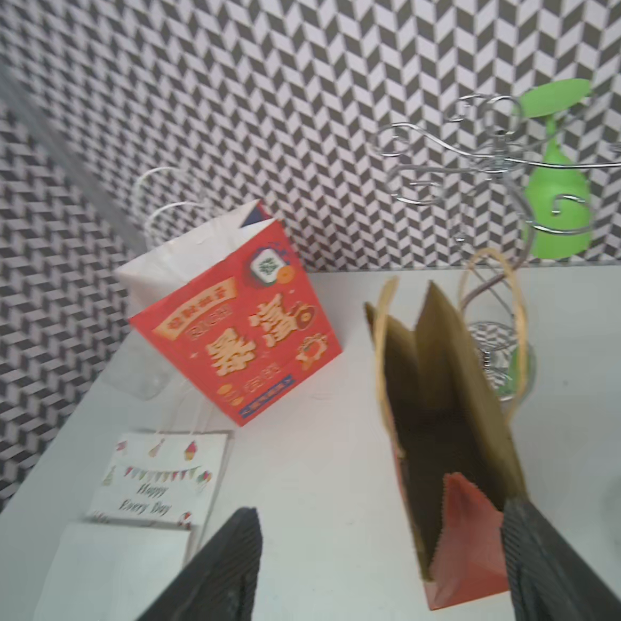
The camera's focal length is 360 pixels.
Compute the distance along the gripper's forward axis from the finger tips to the bag at pixel (238, 326). Tell me briefly. -> Looks like 38.4 cm.
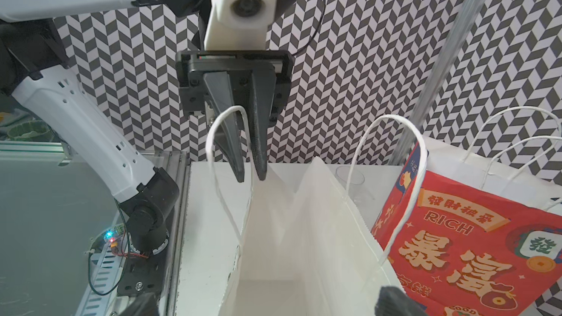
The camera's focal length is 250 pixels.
Compute the distance along the gripper's forward axis from the finger tips to the bag at pixel (480, 252). Tell me briefly. -> Looks like 19.6 cm.
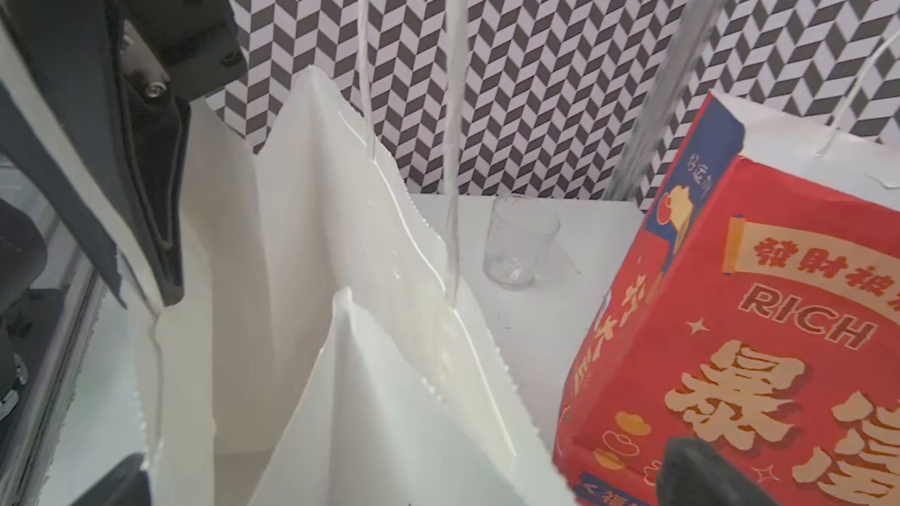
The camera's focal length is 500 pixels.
Compute the distance along the gripper's forward axis from the finger tips to the bag at pixel (831, 320). Tell me briefly. -> Looks like 13.1 cm.
